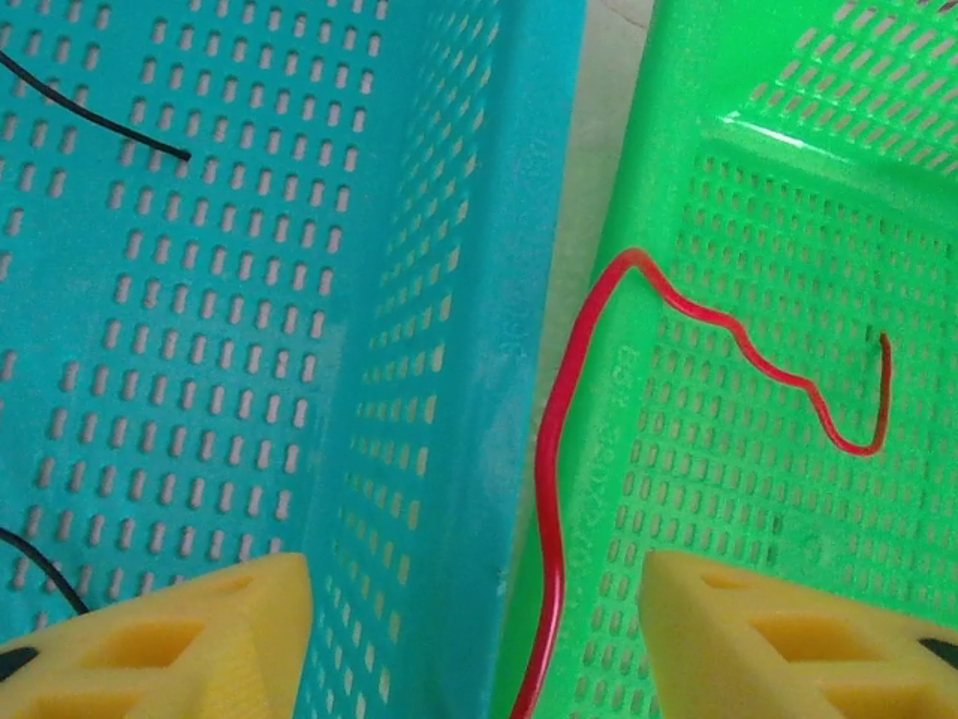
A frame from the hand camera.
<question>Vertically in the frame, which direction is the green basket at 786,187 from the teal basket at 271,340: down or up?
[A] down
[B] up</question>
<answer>B</answer>
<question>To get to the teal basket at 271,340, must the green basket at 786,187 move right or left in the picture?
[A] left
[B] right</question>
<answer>A</answer>
